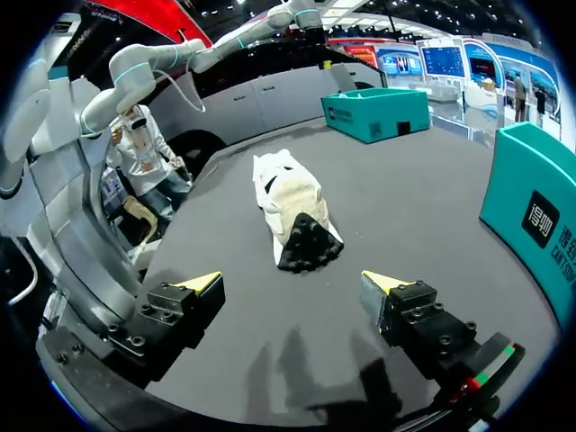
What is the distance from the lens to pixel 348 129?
0.61m

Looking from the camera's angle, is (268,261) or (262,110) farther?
(262,110)

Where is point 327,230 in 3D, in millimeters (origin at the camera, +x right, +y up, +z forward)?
(42, -28, 223)

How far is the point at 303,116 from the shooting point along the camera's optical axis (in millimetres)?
2514

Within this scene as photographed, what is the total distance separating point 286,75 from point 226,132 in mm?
1175

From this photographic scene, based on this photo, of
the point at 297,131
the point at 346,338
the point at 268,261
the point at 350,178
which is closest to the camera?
the point at 346,338

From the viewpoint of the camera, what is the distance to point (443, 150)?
0.38 metres

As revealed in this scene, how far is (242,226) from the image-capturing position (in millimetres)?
356

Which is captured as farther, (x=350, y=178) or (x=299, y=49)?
(x=299, y=49)

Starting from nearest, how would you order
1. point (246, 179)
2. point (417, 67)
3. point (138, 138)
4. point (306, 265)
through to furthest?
point (306, 265), point (246, 179), point (138, 138), point (417, 67)

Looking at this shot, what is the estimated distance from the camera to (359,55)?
4336 millimetres

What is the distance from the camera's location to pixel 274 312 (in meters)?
0.20

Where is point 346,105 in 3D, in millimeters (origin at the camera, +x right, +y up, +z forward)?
(179, 336, 553)

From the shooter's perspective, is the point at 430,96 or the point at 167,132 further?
the point at 430,96

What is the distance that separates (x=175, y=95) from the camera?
199.8 centimetres

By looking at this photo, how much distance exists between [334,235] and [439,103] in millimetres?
6788

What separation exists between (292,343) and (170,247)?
1.130ft

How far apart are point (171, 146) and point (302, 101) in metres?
2.02

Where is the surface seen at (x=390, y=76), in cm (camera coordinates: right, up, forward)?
(325.3, 431.7, 462.3)

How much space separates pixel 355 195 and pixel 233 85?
8.583ft

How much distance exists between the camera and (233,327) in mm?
186

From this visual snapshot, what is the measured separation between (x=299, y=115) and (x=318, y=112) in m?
0.29

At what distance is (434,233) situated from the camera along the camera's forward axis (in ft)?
0.69
